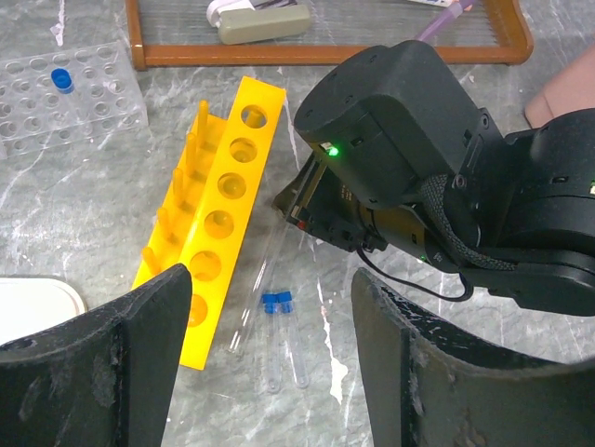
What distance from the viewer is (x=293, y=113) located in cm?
44.1

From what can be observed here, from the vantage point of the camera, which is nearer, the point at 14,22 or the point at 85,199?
the point at 85,199

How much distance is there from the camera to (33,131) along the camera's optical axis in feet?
1.128

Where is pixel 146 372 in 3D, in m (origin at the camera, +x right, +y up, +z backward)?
(-0.038, -0.038, -0.100)

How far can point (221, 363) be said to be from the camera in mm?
347

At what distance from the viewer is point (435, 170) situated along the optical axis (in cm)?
18.0

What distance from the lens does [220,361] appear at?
347mm

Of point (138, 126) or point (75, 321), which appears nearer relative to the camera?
point (75, 321)

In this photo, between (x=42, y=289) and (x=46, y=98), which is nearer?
(x=42, y=289)

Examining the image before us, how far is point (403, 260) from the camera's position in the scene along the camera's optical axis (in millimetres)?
423

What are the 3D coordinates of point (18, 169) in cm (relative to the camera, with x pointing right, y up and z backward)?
(-24.9, 4.8, -34.9)

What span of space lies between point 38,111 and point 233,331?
0.864 ft

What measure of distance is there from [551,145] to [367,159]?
8.1 centimetres

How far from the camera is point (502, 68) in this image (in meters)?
0.549

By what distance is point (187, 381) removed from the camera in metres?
0.336

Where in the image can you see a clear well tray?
(52, 93)

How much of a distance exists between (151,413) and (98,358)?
0.038m

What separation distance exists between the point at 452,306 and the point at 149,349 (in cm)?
38.2
